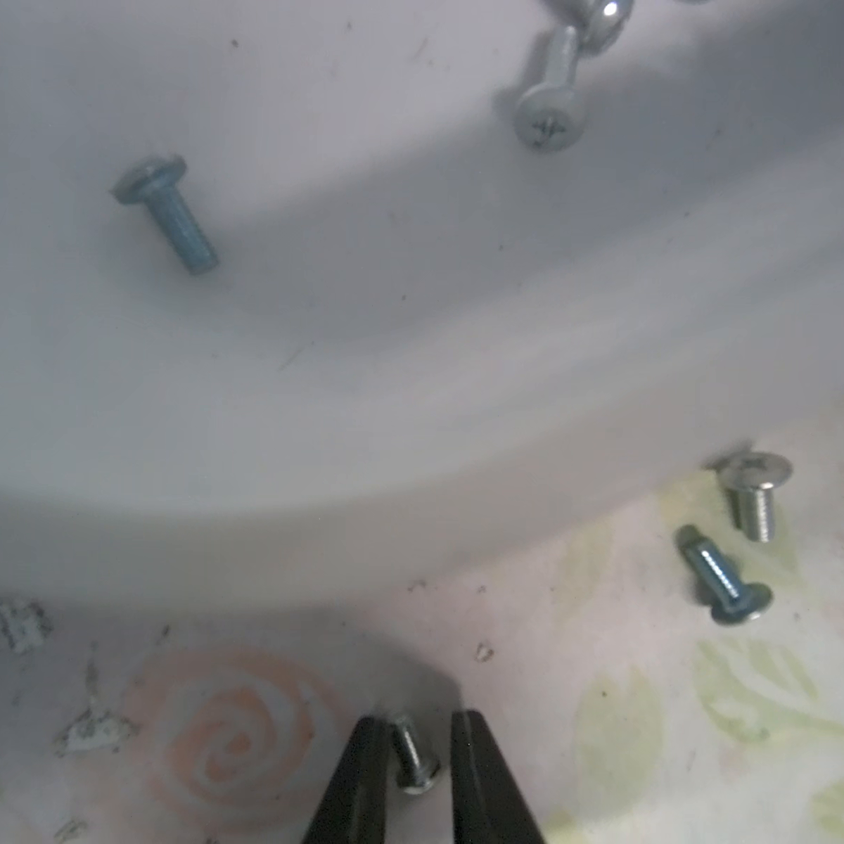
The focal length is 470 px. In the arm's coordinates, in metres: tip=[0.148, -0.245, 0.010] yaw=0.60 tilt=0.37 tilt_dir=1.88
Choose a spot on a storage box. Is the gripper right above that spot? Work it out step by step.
Storage box: at (272, 408)
Spot straight below the gripper: (421, 715)
Offset right in the picture ≈ -0.028 m
Offset up in the picture ≈ 0.058 m
Picture right, in the arm's axes = (cos(yaw), sin(yaw)) = (cos(0.60), sin(0.60)) = (0.825, 0.565)
Picture up, in the arm's axes = (-sin(yaw), cos(yaw)) = (-0.565, 0.825)
Move = offset right × picture right + offset up × picture up = -0.028 × (0.825, 0.565) + 0.058 × (-0.565, 0.825) = (-0.056, 0.032) m
Goal = tip + move = (0.148, -0.245) + (-0.056, 0.032) = (0.092, -0.213) m
Length of the move = √((-0.056)² + 0.032²) = 0.064 m
Lined up (within 0.02 m)? 0.064 ≥ 0.02, so no
